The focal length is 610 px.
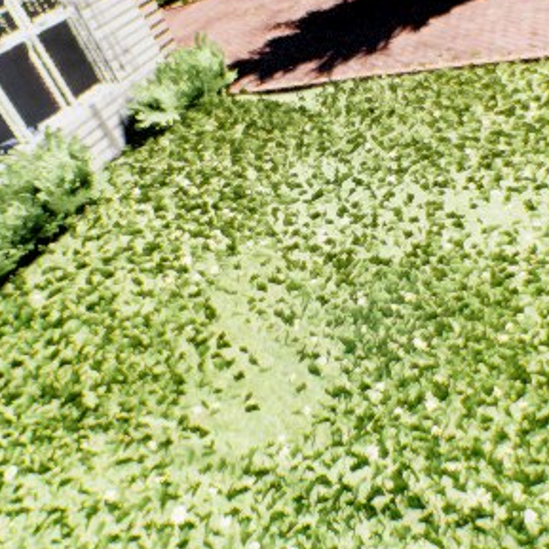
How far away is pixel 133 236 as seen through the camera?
6.71 m

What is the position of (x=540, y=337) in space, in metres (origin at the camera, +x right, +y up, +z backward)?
(2.08, -0.47, -4.65)

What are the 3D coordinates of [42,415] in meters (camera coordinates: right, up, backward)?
(-1.80, -1.05, -5.27)

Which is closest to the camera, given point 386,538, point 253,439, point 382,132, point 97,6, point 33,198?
point 386,538

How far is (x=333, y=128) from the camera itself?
842 cm

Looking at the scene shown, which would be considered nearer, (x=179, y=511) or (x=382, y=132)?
(x=179, y=511)

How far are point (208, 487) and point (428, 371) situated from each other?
177 cm

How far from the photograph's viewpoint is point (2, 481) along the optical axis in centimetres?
494

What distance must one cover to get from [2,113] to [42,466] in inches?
390

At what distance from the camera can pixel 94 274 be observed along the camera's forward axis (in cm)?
635

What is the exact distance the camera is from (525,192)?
19.8ft

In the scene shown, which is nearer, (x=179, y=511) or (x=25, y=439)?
(x=179, y=511)

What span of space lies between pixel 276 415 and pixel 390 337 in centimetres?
110

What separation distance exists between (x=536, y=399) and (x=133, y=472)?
2909 millimetres

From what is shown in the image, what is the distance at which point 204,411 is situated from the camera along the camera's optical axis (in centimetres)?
504

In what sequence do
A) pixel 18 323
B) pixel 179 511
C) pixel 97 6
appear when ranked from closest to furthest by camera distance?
pixel 179 511
pixel 18 323
pixel 97 6

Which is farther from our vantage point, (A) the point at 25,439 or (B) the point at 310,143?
(B) the point at 310,143

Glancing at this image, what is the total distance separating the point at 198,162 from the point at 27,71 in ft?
22.3

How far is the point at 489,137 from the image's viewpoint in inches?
278

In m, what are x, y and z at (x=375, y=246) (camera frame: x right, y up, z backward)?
(1.02, 0.31, -6.03)

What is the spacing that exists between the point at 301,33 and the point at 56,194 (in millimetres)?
7483

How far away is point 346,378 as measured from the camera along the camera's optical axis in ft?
16.2

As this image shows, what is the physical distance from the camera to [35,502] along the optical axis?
485 cm
